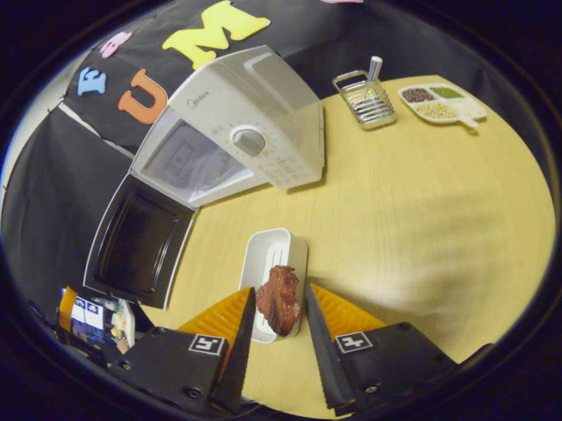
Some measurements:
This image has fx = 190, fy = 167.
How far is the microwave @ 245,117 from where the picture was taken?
Roughly 7.1 inches.

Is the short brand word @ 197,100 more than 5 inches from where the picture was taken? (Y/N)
Y

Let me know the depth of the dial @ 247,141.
The depth is 8.1 inches.

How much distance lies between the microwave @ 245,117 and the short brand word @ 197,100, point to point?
Around 2.4 inches.

